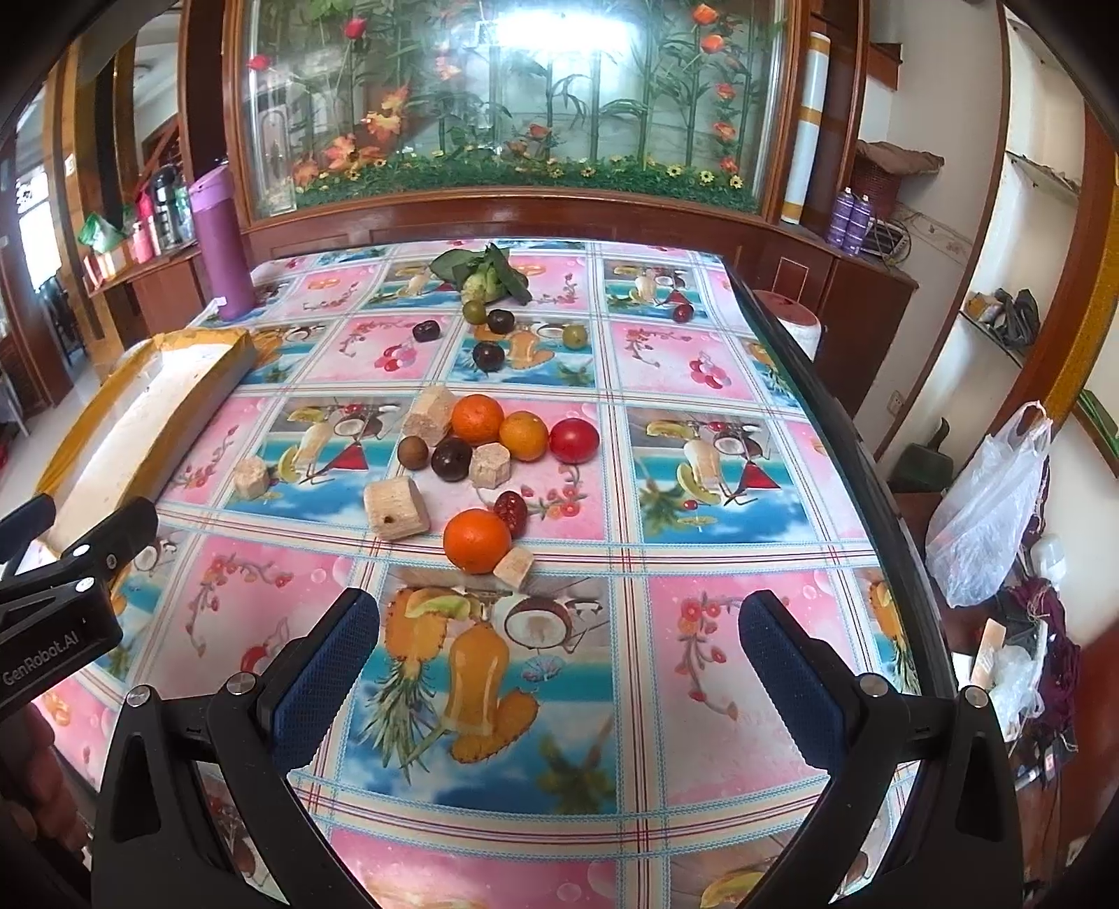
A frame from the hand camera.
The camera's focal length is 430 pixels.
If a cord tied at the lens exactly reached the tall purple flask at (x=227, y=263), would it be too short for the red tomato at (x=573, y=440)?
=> no
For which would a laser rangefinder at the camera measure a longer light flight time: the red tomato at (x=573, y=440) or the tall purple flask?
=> the tall purple flask
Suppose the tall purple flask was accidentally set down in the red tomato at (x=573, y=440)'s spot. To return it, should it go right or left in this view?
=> left
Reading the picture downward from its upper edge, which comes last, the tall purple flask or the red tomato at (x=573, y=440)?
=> the red tomato
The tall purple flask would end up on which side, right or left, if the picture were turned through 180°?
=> right
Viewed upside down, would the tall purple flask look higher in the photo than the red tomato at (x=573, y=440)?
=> no
